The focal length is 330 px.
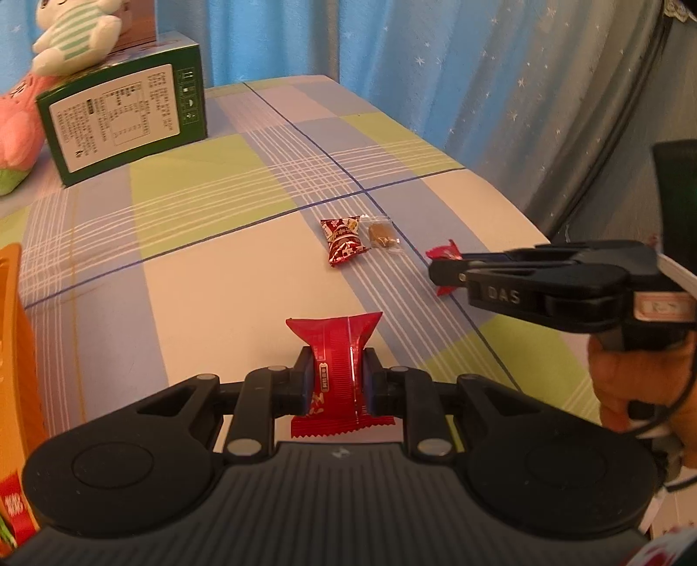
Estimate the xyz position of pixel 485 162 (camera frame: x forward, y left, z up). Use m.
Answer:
(0.944, -0.471, 0.370)

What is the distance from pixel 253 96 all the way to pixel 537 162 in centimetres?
86.3

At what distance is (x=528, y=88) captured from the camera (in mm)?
709

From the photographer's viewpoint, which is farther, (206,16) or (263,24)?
(263,24)

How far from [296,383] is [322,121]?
40.4cm

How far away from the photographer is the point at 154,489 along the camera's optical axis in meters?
0.043

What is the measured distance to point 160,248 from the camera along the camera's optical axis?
0.802ft

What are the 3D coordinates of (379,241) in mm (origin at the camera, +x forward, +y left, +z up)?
(269, -32, 29)

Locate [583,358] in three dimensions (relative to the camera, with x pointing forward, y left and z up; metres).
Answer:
(0.224, -0.216, -0.074)

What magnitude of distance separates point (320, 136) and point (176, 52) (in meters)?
0.210

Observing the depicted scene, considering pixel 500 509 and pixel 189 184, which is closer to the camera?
pixel 500 509

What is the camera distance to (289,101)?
46.0cm

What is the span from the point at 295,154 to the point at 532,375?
12.82 inches

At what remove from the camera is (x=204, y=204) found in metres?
0.283

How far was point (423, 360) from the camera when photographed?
0.214 meters

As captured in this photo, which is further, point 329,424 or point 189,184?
point 189,184

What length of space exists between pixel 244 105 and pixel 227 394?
47.3 cm

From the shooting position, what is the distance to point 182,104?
0.310m

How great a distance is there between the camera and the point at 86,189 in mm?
281

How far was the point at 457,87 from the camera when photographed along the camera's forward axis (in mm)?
712

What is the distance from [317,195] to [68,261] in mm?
251

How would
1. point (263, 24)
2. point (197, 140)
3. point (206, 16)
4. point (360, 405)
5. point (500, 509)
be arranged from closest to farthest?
point (500, 509) < point (360, 405) < point (197, 140) < point (206, 16) < point (263, 24)

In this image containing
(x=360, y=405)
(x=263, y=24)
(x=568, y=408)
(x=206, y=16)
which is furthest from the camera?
(x=263, y=24)
